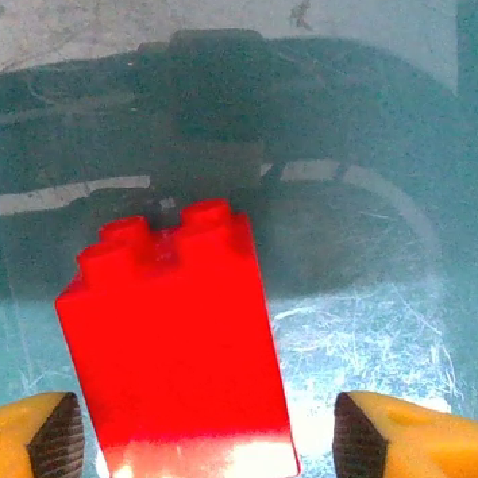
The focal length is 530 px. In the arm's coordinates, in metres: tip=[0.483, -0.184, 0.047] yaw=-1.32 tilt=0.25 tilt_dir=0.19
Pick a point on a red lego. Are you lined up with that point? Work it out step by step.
Red lego: at (164, 316)
Going straight down, the gripper lands at: (207, 416)
Gap right in the image ≈ -0.006 m
Gap up in the image ≈ 0.023 m
Image right, in the arm's axes = (cos(yaw), sin(yaw)) = (cos(-1.32), sin(-1.32)) = (0.248, -0.969)
Image up, in the arm's axes = (-sin(yaw), cos(yaw)) = (0.969, 0.248)
Move = gap right × image right + gap up × image up = -0.006 × (0.248, -0.969) + 0.023 × (0.969, 0.248) = (0.021, 0.012) m
Goal = tip + move = (0.483, -0.184) + (0.021, 0.012) = (0.504, -0.172) m
Distance to move = √(0.021² + 0.012²) = 0.024 m
Lined up (within 0.02 m)? 0.024 ≥ 0.02, so no
